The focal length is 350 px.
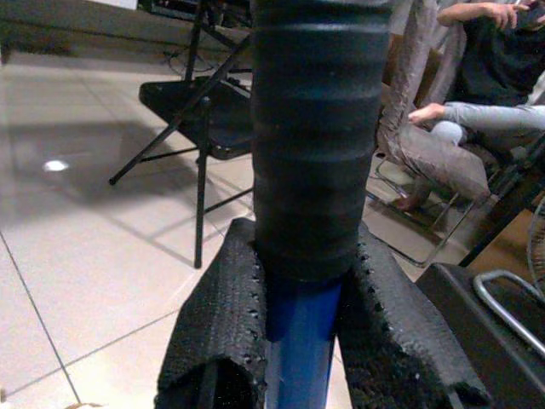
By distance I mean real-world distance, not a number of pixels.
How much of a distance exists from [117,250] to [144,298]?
0.166 meters

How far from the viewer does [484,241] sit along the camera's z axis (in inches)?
40.81

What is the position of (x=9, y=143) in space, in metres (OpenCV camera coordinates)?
(-0.840, -0.181, 1.084)

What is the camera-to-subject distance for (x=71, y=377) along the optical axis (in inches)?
25.86

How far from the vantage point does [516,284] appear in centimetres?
85.0

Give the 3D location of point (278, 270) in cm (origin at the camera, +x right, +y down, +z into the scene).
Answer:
(0.1, 1.4, 6.7)

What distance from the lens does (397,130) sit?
124.5 cm

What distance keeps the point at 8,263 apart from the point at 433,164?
126.9 centimetres

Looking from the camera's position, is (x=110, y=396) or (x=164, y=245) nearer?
(x=110, y=396)

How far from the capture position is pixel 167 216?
107.1cm

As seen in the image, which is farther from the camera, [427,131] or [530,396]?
[427,131]

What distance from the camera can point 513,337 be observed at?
27.71 inches

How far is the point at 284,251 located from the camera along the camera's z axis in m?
0.066

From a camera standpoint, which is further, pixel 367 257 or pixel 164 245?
pixel 164 245

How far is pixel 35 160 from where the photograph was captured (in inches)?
41.88

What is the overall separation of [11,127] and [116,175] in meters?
0.439

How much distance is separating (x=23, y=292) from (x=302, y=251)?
89.8 cm
